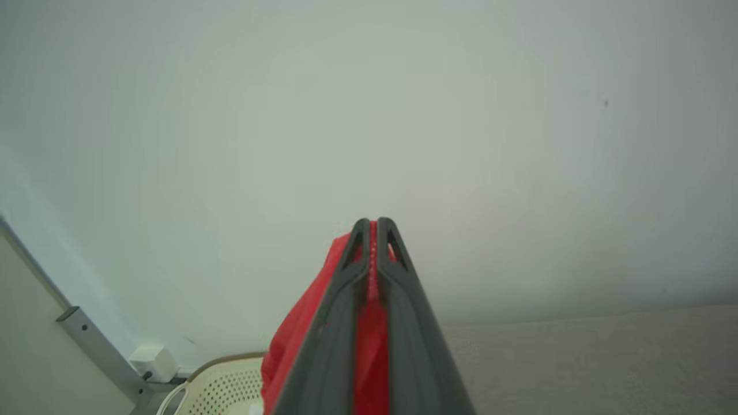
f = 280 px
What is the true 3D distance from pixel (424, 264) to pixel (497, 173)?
Roughly 18.0 cm.
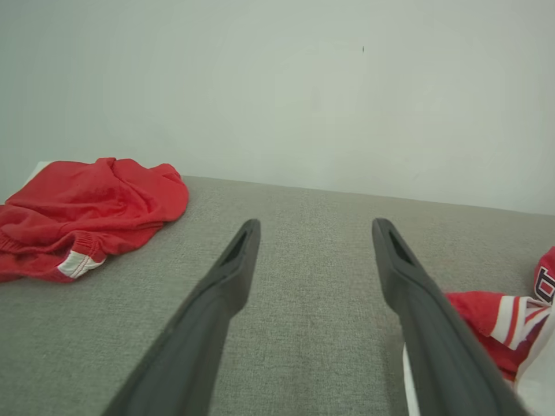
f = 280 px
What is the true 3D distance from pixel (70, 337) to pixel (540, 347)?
Roughly 34.7 cm.
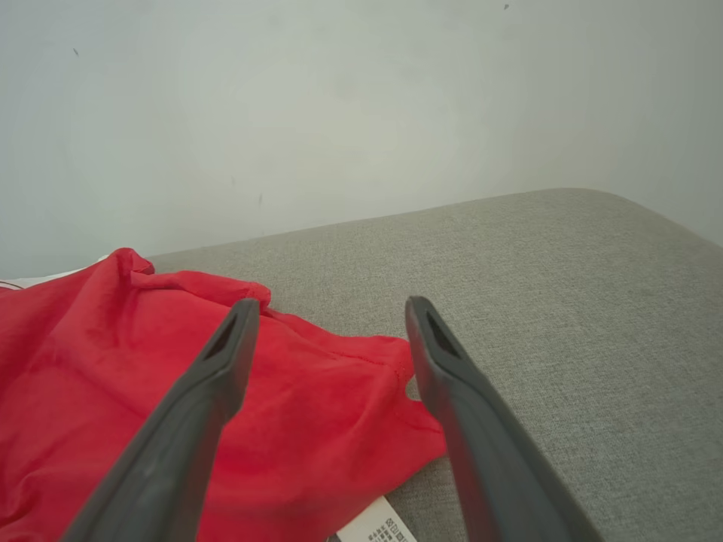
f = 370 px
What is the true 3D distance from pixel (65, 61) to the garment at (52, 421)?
Roughly 50.4 cm.
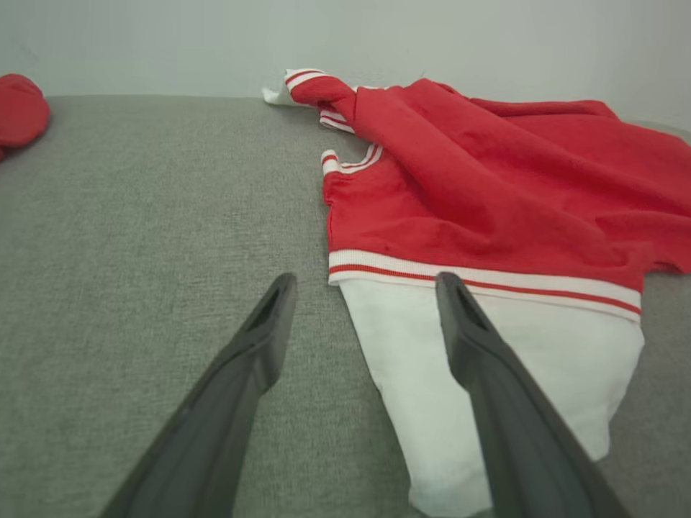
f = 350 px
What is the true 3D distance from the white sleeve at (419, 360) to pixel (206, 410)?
Roughly 10.0 cm.
